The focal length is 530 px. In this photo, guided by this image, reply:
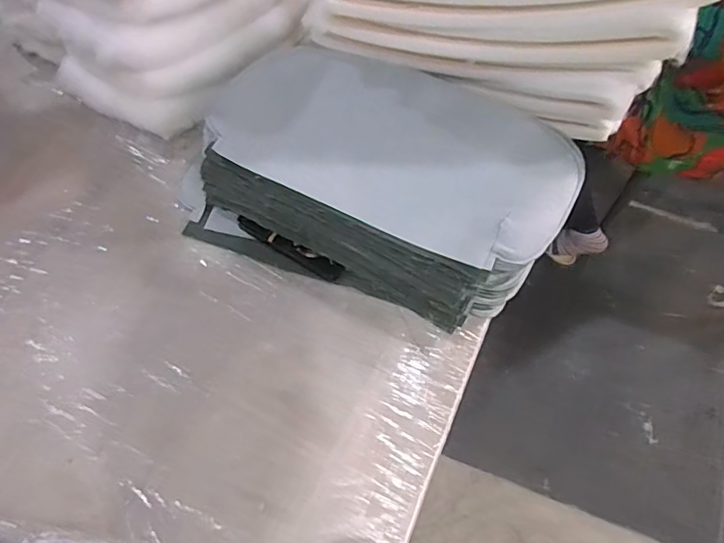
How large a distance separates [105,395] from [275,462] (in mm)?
216

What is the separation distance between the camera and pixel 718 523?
3.961 feet

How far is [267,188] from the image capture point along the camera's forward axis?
656 mm

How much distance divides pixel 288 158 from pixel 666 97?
888 mm

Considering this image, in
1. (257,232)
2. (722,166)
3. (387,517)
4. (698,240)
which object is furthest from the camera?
(698,240)

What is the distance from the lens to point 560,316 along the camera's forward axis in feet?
5.271

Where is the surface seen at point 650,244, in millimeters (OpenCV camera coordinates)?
(842, -78, 1540)

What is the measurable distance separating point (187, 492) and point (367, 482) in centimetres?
18.7

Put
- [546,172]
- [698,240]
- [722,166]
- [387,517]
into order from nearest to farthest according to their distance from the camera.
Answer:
[387,517], [546,172], [722,166], [698,240]

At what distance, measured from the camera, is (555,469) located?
4.304ft

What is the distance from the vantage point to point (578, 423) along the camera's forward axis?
1358 millimetres

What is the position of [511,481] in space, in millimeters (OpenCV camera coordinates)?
(363, 507, 1278)

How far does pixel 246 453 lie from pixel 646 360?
1293mm

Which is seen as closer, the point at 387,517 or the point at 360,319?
the point at 387,517

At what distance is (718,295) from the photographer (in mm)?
1533

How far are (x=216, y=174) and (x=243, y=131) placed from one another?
6.6cm

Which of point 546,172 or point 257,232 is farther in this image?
point 257,232

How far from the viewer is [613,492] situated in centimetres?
127.3

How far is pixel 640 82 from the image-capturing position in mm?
686

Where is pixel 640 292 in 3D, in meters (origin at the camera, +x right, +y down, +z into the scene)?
(0.814, 0.062, 1.543)

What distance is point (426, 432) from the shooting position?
1.979ft

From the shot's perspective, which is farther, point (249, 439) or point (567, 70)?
point (567, 70)

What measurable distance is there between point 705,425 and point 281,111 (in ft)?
4.302
